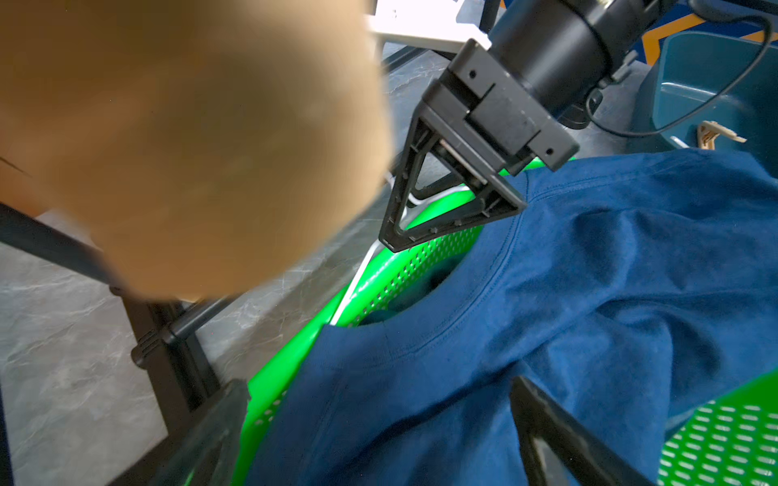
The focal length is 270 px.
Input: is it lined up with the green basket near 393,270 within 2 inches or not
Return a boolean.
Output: true
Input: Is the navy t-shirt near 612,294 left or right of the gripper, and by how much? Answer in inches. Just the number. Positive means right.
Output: 5.7
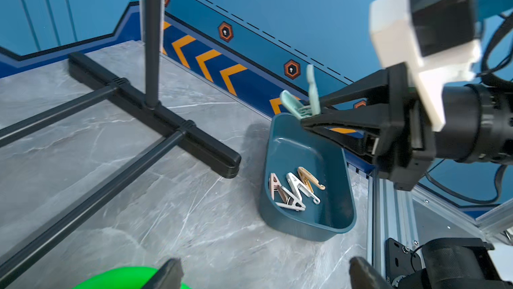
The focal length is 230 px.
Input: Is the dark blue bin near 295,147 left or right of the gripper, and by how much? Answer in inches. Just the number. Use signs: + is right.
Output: 2.6
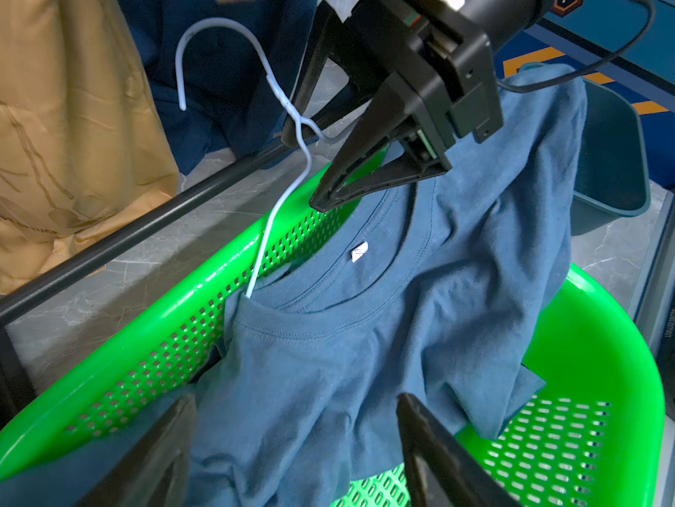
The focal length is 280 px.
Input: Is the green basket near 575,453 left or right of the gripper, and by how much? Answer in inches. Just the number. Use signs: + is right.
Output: 7.0
